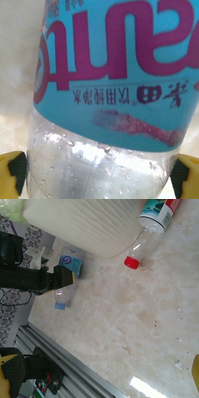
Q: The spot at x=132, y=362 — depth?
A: The spot at x=132, y=362 appears at a camera distance of 35.2 cm.
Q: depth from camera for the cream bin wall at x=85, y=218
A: Looking through the camera, the cream bin wall at x=85, y=218 is about 34.1 cm away.
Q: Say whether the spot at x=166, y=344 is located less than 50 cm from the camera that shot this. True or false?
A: True
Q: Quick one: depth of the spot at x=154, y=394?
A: The distance between the lens and the spot at x=154, y=394 is 30.6 cm.
